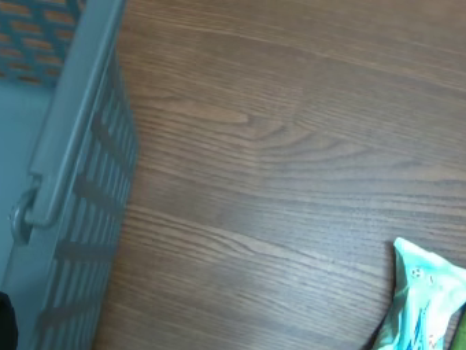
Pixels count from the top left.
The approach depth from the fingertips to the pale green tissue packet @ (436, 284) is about 9.6 in.
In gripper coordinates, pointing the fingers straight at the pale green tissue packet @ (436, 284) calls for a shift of 7.0 in right and 8.2 in down.
